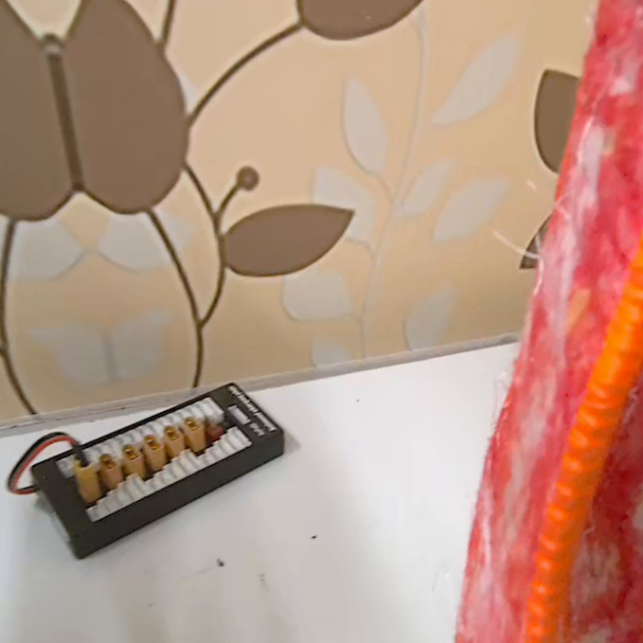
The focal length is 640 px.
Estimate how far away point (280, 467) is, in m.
0.435
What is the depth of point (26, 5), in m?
0.378
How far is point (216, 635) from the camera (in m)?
0.335
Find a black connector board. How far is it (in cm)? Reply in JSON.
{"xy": [225, 418], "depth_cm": 44.5}
